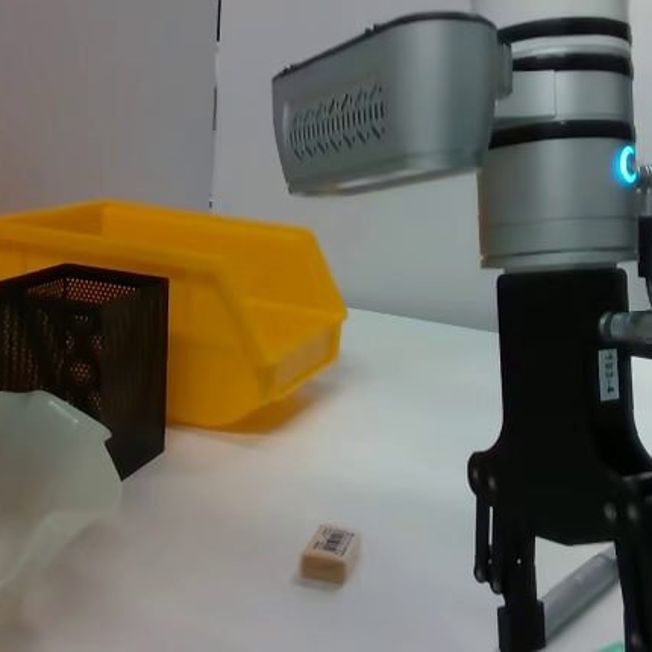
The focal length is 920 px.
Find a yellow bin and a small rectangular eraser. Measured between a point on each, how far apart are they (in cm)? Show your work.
Yellow bin: at (249, 261), depth: about 69.4 cm
Small rectangular eraser: at (329, 554), depth: about 43.6 cm
Gap across the image: about 16.3 cm
Depth gap = 69.4 - 43.6 = 25.8 cm
Straight-line distance = sqrt(gap across the image^2 + depth gap^2) = sqrt(16.3^2 + 25.8^2) = 30.5 cm
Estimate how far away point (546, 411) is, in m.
0.30
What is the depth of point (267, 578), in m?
0.44
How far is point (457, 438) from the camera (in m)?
0.63
